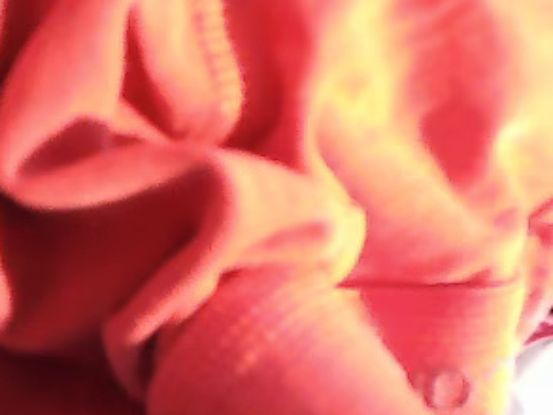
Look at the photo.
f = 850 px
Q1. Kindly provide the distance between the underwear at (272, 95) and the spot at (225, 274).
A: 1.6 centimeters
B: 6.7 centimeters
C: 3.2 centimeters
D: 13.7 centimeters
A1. C: 3.2 centimeters

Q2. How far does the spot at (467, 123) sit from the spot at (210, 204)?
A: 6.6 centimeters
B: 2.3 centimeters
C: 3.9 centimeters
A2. A: 6.6 centimeters

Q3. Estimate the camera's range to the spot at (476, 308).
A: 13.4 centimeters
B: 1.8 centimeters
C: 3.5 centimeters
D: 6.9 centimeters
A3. A: 13.4 centimeters

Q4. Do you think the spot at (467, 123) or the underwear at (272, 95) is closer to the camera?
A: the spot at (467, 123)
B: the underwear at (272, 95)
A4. B: the underwear at (272, 95)

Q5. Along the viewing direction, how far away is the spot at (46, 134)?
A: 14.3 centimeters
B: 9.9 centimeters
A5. B: 9.9 centimeters

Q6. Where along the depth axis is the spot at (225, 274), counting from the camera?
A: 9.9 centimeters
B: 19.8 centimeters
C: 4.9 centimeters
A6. A: 9.9 centimeters

